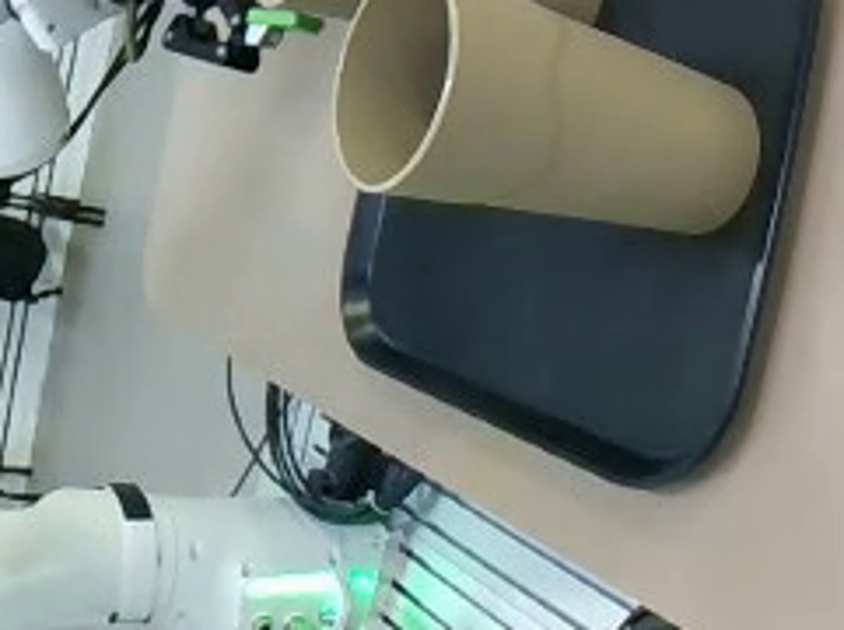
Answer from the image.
Between saying the black tray at <600, 341> is on the photo's right and saying it is on the photo's left, which is accurate, the first or the second?
=> the first
If this image were split down the middle into two tiles, which tile would hold the part of the black tray at <600, 341>, right or left?
=> right
